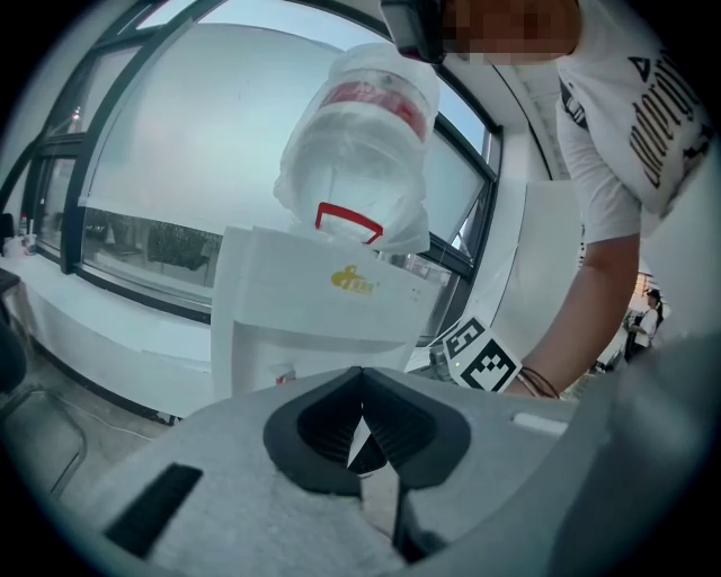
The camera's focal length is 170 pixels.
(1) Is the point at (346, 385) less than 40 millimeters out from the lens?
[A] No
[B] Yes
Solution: A
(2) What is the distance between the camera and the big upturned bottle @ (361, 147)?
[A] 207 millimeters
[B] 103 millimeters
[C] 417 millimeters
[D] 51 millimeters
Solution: A
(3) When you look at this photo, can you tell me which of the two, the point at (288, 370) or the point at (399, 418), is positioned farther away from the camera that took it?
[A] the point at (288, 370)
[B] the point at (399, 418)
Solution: A
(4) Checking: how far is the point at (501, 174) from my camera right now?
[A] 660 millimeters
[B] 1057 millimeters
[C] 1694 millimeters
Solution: B
